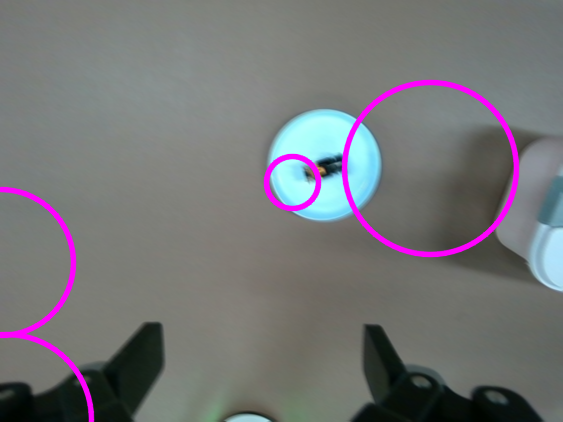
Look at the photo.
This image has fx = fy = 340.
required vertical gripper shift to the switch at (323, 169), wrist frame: Up by 10.1 cm
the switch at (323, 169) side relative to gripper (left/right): Right
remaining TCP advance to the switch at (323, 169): 39.8 cm
